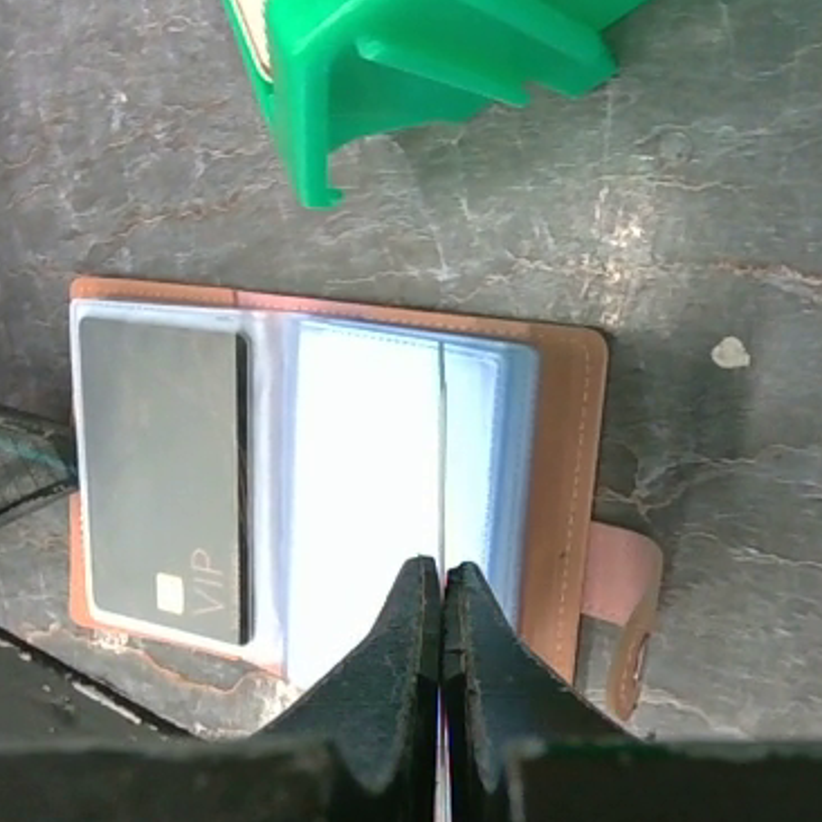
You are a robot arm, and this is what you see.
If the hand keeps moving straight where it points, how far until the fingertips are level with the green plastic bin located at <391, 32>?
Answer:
1.5 in.
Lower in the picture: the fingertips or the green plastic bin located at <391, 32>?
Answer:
The fingertips.
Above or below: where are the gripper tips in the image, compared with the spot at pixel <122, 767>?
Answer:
Above.
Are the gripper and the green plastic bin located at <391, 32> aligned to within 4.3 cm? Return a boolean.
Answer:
False
